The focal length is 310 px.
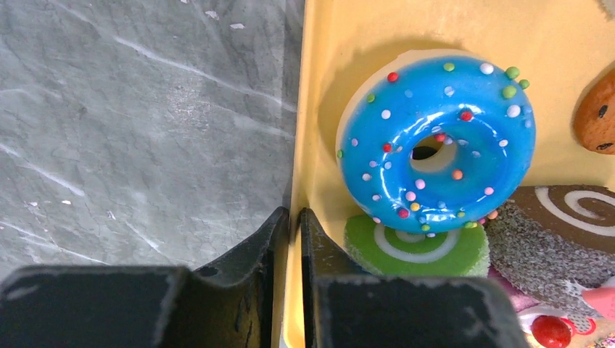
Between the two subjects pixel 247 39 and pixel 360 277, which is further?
pixel 247 39

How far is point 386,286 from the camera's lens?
0.033 meters

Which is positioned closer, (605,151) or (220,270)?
(220,270)

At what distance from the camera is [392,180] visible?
0.107 metres

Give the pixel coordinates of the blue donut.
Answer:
(435, 145)

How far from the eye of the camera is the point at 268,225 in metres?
0.114

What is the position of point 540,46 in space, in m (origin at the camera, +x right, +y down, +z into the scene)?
(0.084, -0.046, 0.111)

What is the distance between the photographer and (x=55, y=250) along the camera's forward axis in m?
0.166

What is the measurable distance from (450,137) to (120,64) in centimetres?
12.1

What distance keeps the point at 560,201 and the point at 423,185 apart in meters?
0.074

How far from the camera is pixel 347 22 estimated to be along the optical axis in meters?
0.107

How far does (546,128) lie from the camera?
128 mm

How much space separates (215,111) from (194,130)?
13 millimetres

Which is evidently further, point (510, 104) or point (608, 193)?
point (608, 193)

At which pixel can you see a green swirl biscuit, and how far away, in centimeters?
[414, 247], 12.2 centimeters

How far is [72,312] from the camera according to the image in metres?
0.031

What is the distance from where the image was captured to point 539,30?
10.8 centimetres

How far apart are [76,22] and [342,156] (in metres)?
0.102

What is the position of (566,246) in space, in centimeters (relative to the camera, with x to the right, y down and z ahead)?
(9.7, 2.7, 11.6)
